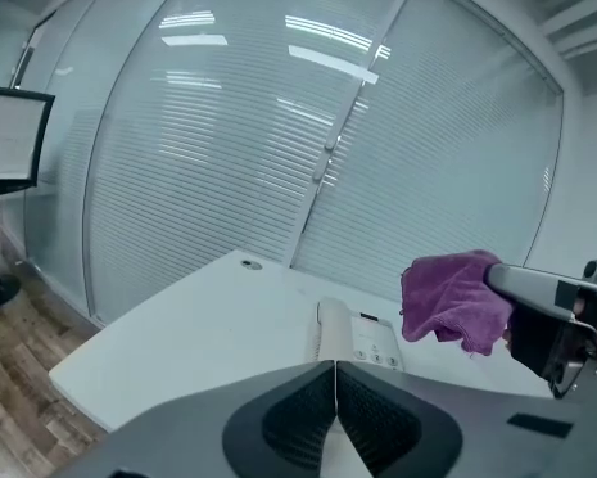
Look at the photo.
### Nearer to camera: the point at (443, 99), or the point at (261, 366)?
the point at (261, 366)

### What distance separates the point at (286, 226) from the camera?
68.1 cm

### Find the distance between the point at (324, 314) and the camera.
28.3 cm

### For this image, is the point at (428, 318) less than 30 cm away from the camera? True or false?
true

### How far is the point at (470, 166) from me, looking through this camera?
57.5 cm

### how far apart the point at (324, 314) and the point at (393, 93)
77.5 cm

### Give the 3D distance separating the point at (470, 166) and the point at (428, 318).
78.5 cm

### how far away is the point at (286, 226) from the point at (261, 366)
49.1 cm

